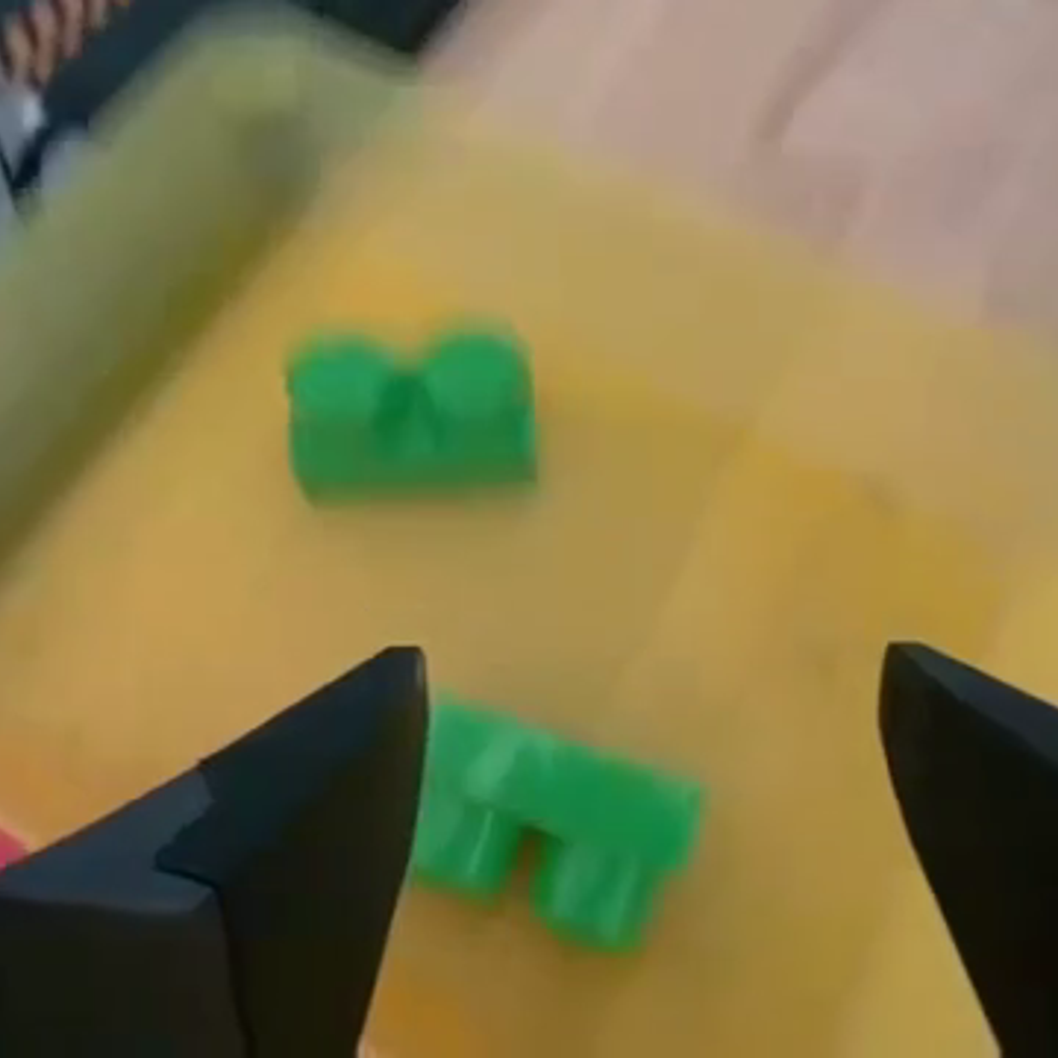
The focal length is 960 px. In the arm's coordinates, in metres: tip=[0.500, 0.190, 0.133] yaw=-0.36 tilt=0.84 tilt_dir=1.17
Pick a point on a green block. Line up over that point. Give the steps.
Green block: at (404, 427)
Where the gripper would land: (602, 846)
Offset right in the picture ≈ -0.047 m
Offset up in the picture ≈ 0.100 m
Picture right, in the arm's axes = (cos(yaw), sin(yaw)) = (cos(-0.36), sin(-0.36)) = (0.936, -0.352)
Picture up, in the arm's axes = (-sin(yaw), cos(yaw)) = (0.352, 0.936)
Move = offset right * picture right + offset up * picture up = -0.047 * (0.936, -0.352) + 0.100 * (0.352, 0.936) = (-0.009, 0.110) m
New position = tip + move = (0.500, 0.190) + (-0.009, 0.110) = (0.491, 0.300) m
Length of the move = sqrt((-0.009)^2 + 0.110^2) = 0.110 m
Lined up to begin with (within 0.02 m)? 0.110 >= 0.02, so no
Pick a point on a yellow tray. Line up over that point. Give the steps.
Yellow tray: at (33, 574)
Where the gripper would land: (602, 846)
Offset right in the picture ≈ -0.142 m
Offset up in the picture ≈ 0.071 m
Picture right, in the arm's axes = (cos(yaw), sin(yaw)) = (cos(-0.36), sin(-0.36)) = (0.936, -0.352)
Picture up, in the arm's axes = (-sin(yaw), cos(yaw)) = (0.352, 0.936)
Move = offset right * picture right + offset up * picture up = -0.142 * (0.936, -0.352) + 0.071 * (0.352, 0.936) = (-0.108, 0.116) m
New position = tip + move = (0.500, 0.190) + (-0.108, 0.116) = (0.392, 0.306) m
Length of the move = sqrt((-0.108)^2 + 0.116^2) = 0.158 m
Lined up to begin with (within 0.02 m)? 0.158 >= 0.02, so no
